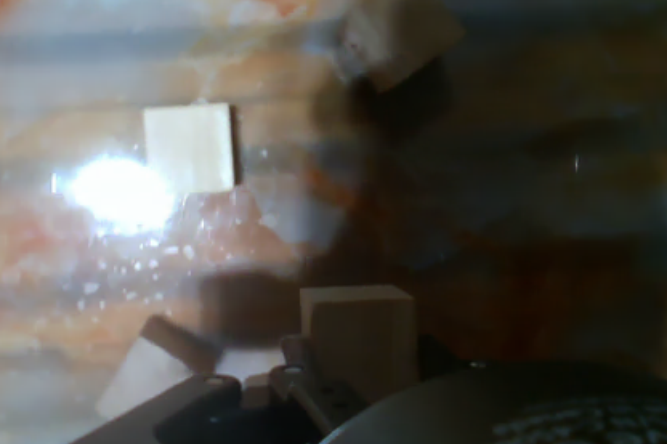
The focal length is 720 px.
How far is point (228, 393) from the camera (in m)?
0.135
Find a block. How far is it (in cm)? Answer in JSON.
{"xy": [188, 130], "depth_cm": 24.4}
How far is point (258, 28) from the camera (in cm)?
27.4
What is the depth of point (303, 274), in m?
0.277
